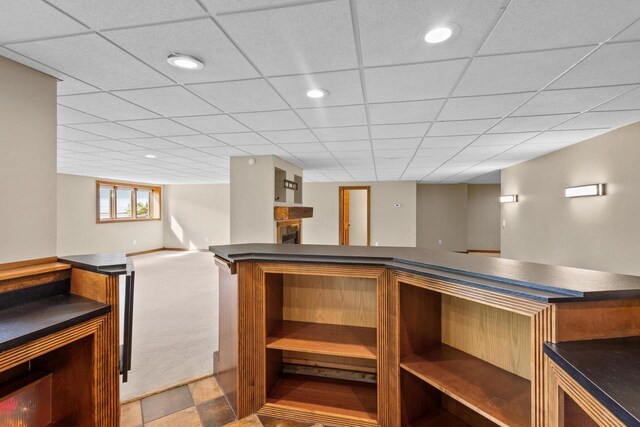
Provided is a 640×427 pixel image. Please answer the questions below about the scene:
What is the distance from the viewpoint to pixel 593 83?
2.11 m

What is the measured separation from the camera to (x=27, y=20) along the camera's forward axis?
1414 millimetres

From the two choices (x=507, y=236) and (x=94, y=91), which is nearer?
(x=94, y=91)

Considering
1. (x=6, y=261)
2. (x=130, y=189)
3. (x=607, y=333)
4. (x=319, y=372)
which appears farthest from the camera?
(x=130, y=189)

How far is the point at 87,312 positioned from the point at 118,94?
1.67m

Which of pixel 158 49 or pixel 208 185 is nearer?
pixel 158 49

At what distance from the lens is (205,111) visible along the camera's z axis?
8.84 feet

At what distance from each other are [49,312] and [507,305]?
2127mm

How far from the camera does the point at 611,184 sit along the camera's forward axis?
10.9 ft

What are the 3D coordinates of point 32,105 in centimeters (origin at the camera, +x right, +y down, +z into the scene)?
(-183, -69, 190)

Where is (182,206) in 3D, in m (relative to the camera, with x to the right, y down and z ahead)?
(-4.70, -0.24, 10.20)

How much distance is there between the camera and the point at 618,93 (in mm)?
2295

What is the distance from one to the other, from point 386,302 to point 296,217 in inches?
147

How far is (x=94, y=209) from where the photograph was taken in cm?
798

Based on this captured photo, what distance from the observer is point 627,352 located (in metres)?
0.98

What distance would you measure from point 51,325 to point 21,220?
93 cm

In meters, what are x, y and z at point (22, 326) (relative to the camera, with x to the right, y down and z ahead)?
(-1.30, 0.49, 1.30)

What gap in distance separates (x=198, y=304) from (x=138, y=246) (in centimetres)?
596

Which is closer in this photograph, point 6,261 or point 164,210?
point 6,261

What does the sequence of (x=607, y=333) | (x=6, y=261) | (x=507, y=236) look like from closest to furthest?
(x=607, y=333) < (x=6, y=261) < (x=507, y=236)

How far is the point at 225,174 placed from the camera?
7.07 meters

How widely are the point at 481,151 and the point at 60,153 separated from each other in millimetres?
6403

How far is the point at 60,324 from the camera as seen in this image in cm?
136
